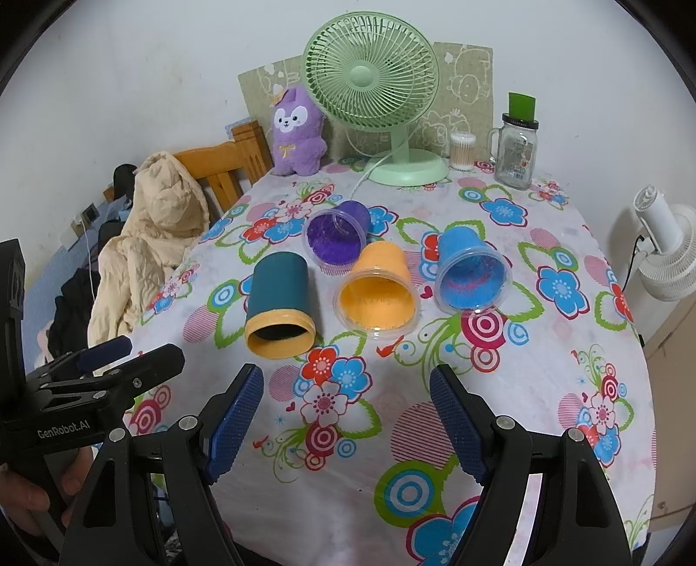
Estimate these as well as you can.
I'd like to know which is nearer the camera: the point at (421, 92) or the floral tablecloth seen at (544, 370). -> The floral tablecloth seen at (544, 370)
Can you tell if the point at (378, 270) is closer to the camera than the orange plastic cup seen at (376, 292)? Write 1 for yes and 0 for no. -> 1
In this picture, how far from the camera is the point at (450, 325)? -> 25.1 cm
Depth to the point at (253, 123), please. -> 54.2 cm
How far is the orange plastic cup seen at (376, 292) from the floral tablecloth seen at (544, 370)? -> 18.8 cm
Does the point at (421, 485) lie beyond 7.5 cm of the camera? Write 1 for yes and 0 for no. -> 1
